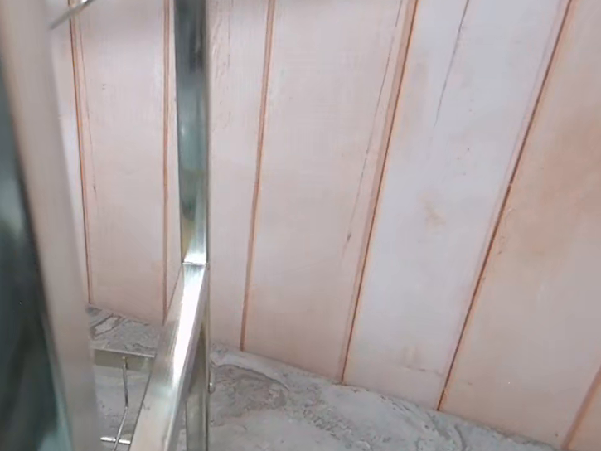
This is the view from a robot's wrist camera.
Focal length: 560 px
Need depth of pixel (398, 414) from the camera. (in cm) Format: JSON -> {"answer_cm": 39.1}
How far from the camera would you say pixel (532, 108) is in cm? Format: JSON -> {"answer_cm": 35.0}
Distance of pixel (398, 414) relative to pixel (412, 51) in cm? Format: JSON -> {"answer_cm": 20.6}
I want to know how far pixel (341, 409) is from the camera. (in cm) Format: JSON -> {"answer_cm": 38.5}
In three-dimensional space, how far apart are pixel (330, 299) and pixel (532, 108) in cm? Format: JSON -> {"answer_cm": 15.5}
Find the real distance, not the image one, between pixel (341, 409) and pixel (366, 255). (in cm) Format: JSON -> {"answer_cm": 9.7}
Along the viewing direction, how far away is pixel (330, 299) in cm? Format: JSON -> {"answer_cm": 41.8}
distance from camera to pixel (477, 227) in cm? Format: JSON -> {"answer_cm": 37.9}
